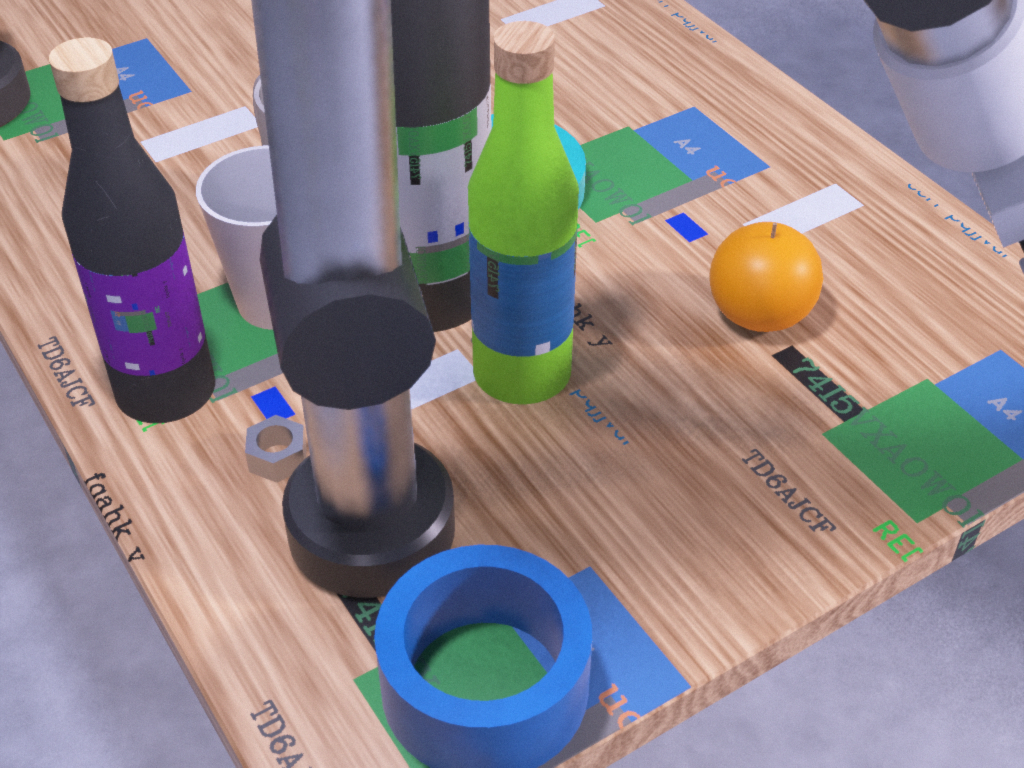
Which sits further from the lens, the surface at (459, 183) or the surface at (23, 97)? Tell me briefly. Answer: It would be the surface at (23, 97).
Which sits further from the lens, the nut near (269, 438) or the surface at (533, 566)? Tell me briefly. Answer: It would be the nut near (269, 438).
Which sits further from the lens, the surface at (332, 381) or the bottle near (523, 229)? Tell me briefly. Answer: It would be the bottle near (523, 229).
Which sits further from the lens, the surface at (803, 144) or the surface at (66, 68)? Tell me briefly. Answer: It would be the surface at (803, 144).
